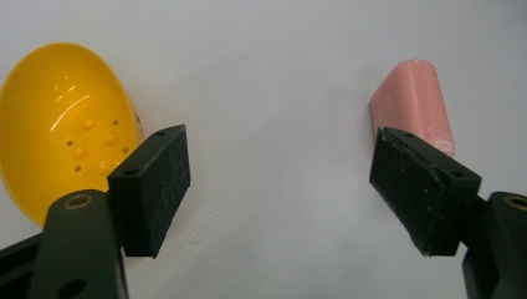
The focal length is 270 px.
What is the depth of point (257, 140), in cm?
21.7
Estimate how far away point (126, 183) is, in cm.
7.1
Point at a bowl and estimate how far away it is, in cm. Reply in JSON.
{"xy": [61, 125], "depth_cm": 18.1}
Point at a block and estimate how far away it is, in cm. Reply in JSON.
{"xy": [414, 102], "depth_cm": 17.7}
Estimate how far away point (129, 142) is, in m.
0.18
